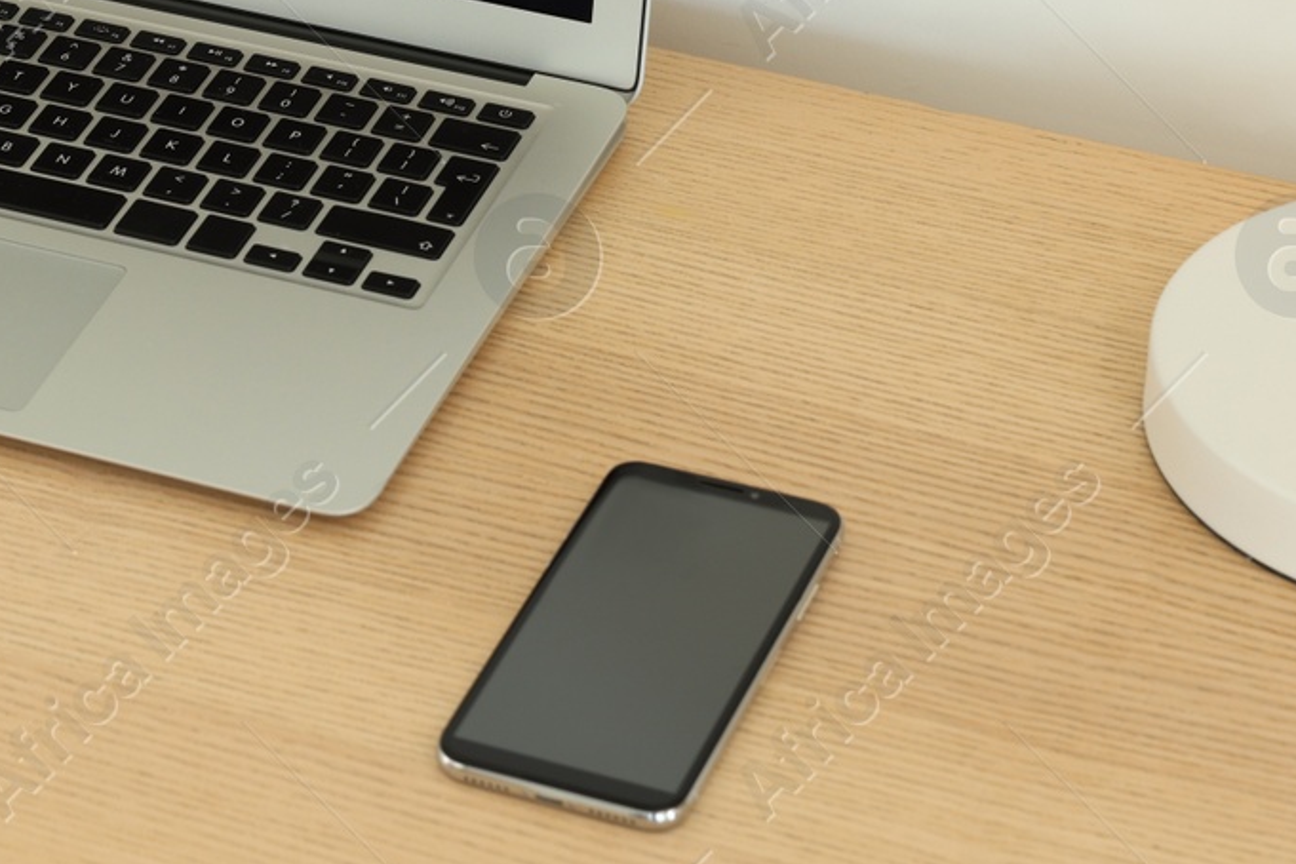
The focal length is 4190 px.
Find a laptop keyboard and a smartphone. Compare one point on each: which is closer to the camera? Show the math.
Laptop keyboard: pixel (82, 124), depth ~ 133.1 cm
Smartphone: pixel (640, 644), depth ~ 116.1 cm
Compare the depths: 116.1 < 133.1
Closer: smartphone
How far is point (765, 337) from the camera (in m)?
1.269
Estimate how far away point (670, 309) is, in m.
1.282
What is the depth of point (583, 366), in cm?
126.1
